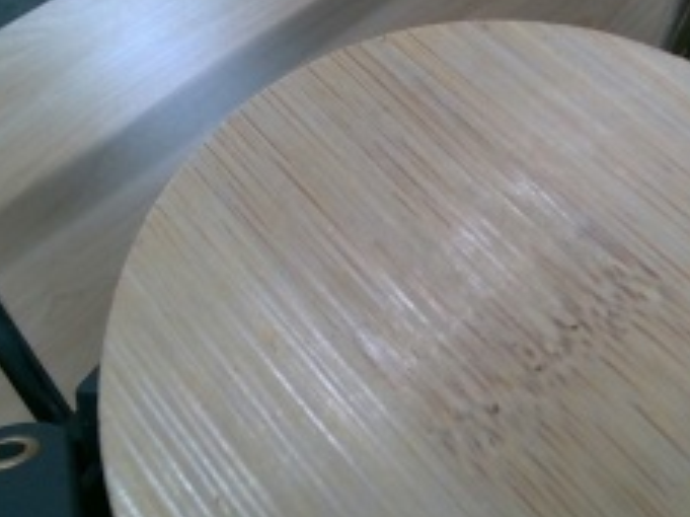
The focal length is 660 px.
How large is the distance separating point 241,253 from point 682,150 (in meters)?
0.053

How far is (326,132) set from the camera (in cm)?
8.2

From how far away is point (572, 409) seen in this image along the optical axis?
0.064 metres

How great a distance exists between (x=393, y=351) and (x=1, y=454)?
0.158 ft

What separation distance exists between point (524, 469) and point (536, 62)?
51mm

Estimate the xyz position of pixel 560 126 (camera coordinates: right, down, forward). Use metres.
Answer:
(0.026, -0.016, 0.078)

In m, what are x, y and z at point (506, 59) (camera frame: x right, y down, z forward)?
(0.021, -0.026, 0.084)

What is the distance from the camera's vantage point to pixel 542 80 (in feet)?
0.267

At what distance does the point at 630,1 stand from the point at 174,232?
1.340 feet

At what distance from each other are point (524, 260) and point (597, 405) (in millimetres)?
17

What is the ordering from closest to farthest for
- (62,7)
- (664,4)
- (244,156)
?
1. (244,156)
2. (664,4)
3. (62,7)

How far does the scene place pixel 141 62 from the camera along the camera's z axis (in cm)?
42.0

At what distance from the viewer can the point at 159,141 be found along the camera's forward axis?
0.385 metres

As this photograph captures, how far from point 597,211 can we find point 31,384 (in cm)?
30.9

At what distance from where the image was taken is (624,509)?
59 millimetres

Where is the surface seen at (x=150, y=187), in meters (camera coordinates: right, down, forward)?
(-0.104, -0.039, 0.370)

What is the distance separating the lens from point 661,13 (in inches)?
15.39

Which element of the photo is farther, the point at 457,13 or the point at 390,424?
the point at 457,13

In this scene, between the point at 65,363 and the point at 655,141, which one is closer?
the point at 655,141

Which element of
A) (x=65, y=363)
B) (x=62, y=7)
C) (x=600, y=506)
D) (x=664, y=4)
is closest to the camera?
(x=600, y=506)

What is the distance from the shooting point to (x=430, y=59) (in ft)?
0.279

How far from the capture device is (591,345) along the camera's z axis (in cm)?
6.6

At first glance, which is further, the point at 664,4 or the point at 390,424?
the point at 664,4
